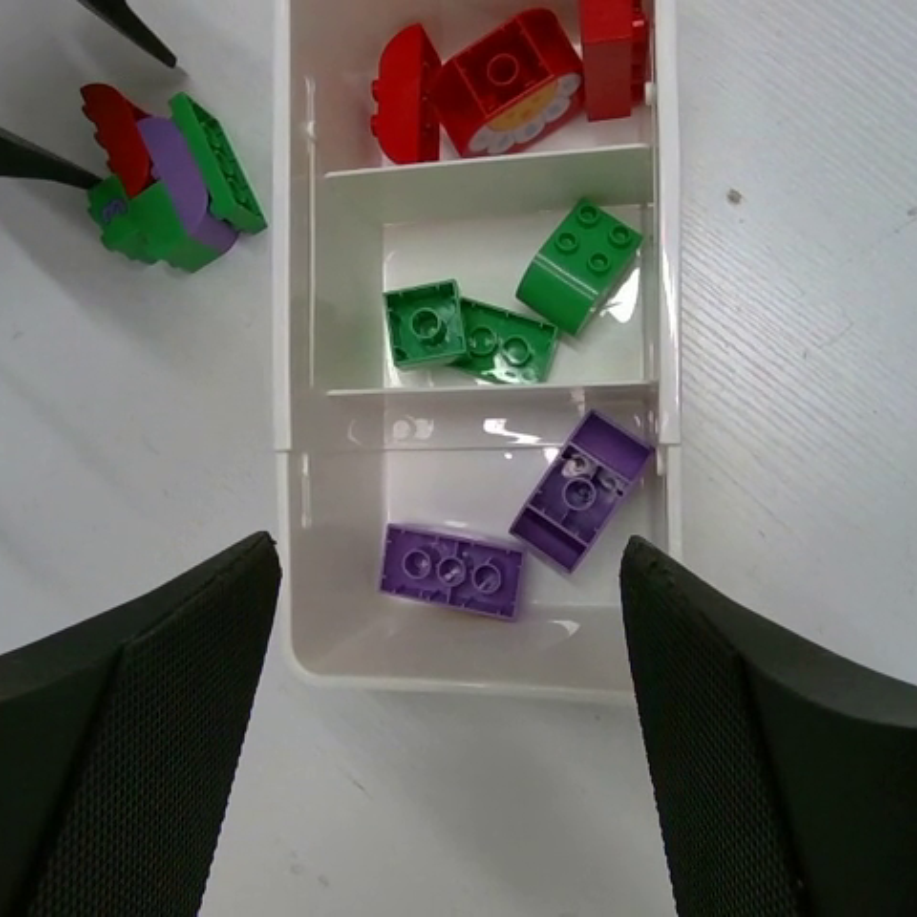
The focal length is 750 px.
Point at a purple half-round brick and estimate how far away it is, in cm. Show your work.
Location: (174, 163)
Endpoints: (149, 118), (221, 250)
Size in pixels = √((221 − 149)² + (250 − 118)²) = 150 px
Real size ≈ 6.8 cm
Depth = focal length × real size ÷ size in pixels = 750 × 6.8 ÷ 150 = 34.0 cm
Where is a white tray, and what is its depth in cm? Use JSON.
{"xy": [377, 444], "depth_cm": 34.7}
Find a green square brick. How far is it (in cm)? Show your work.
Location: (585, 258)
Endpoints: (544, 317), (613, 218)
Size in pixels = √((613 − 544)² + (317 − 218)²) = 121 px
Real size ≈ 5.0 cm
Depth = focal length × real size ÷ size in pixels = 750 × 5.0 ÷ 121 = 31.0 cm
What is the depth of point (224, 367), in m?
0.379
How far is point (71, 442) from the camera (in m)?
0.398
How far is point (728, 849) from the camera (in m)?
0.086
